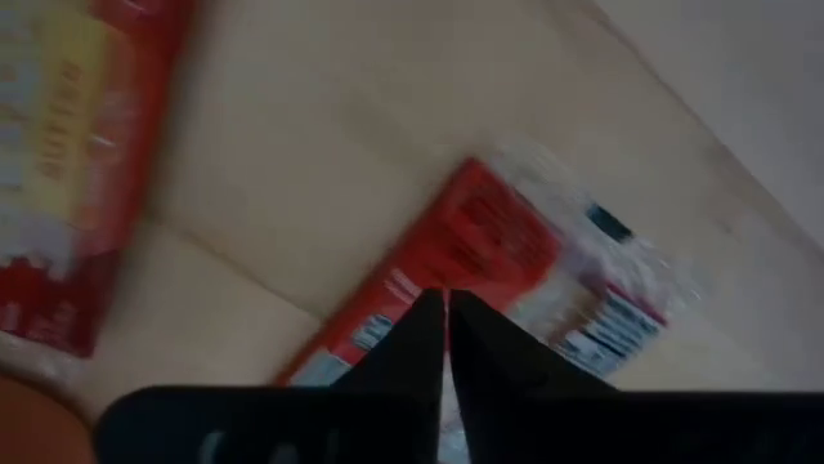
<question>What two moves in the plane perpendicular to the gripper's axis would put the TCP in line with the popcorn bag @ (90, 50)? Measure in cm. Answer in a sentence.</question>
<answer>It's 9.5 cm left and 6.4 cm up in the gripper's frame.</answer>
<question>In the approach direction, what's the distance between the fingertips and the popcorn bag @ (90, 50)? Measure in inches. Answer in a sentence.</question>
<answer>Along the gripper's pointing direction, the popcorn bag @ (90, 50) lies ahead of the fingertips by 0.8 in.</answer>
